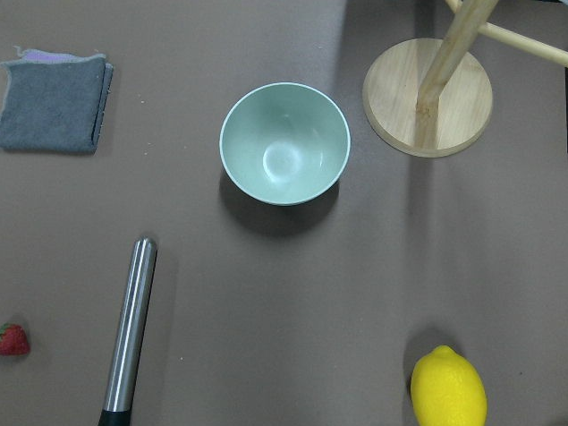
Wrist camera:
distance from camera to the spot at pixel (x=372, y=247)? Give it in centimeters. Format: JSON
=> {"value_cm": 44.9}
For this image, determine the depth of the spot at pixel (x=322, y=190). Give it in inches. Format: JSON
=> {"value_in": 16.1}
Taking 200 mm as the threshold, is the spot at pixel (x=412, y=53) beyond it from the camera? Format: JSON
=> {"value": true}
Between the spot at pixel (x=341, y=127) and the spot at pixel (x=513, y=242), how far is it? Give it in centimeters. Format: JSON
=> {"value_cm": 22.4}
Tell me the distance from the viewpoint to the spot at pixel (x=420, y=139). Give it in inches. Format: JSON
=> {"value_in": 18.4}
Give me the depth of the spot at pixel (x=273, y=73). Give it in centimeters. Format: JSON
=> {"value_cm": 50.6}
